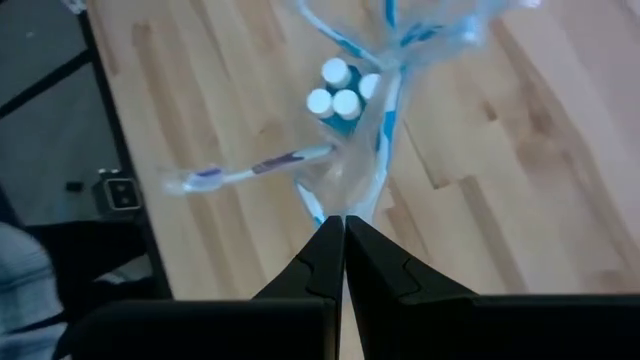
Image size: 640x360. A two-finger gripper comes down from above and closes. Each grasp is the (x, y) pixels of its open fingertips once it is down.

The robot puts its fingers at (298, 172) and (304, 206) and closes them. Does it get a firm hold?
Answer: No

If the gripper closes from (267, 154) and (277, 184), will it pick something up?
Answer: Yes

